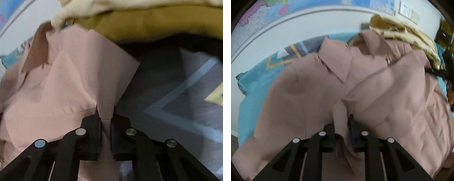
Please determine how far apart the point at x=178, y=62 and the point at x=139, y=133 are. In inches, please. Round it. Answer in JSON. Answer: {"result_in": 4}
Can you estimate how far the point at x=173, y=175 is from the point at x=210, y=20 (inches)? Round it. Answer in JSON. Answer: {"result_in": 4}
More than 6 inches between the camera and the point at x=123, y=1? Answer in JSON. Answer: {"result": false}
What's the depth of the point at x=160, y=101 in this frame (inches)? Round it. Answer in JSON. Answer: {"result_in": 6}
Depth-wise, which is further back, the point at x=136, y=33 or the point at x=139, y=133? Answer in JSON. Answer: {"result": "point at x=136, y=33"}
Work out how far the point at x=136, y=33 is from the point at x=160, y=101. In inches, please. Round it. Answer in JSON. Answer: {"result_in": 3}
